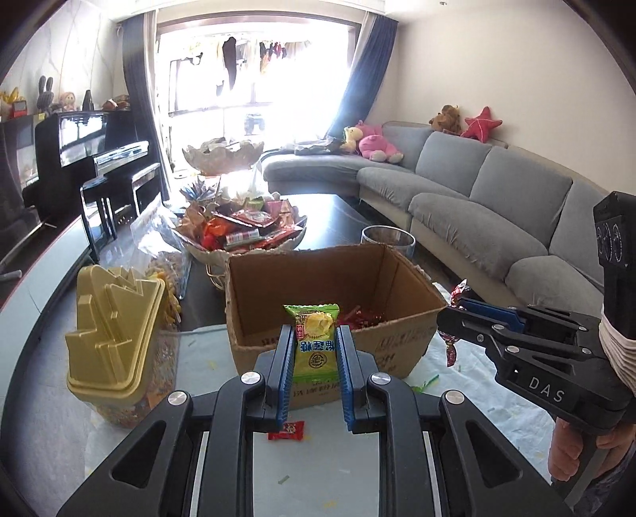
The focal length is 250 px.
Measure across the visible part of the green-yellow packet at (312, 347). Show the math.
Actual size ≈ 3.8 cm
Edges: (311, 305), (313, 382)
Size in pixels = √((313 − 311)² + (382 − 305)²) = 77 px
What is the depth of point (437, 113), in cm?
181.1
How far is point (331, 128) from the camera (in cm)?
236.1
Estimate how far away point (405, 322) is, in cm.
22.3
